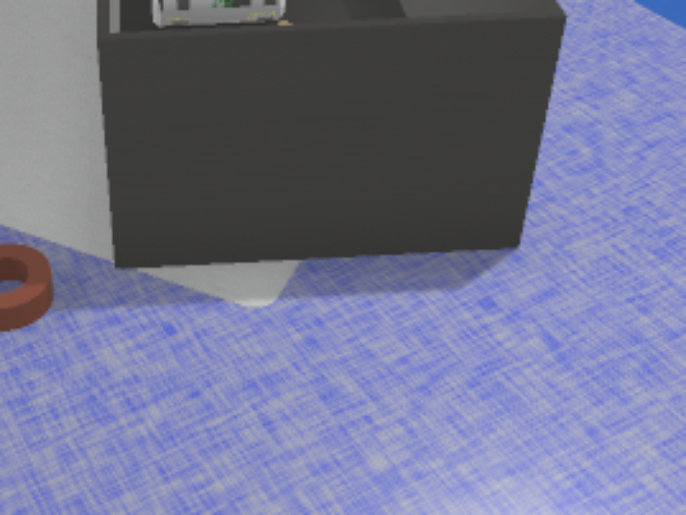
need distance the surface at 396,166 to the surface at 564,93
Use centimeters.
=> About 25.7 centimetres.
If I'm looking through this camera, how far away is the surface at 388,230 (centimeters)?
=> About 71.9 centimetres.
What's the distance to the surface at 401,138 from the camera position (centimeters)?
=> About 67.2 centimetres.
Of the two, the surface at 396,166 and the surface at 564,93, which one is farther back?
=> The surface at 564,93.
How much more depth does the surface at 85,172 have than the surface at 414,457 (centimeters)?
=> About 16.2 centimetres.
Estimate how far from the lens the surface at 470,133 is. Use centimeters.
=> About 67.8 centimetres.
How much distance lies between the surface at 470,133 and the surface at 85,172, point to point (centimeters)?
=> About 27.5 centimetres.
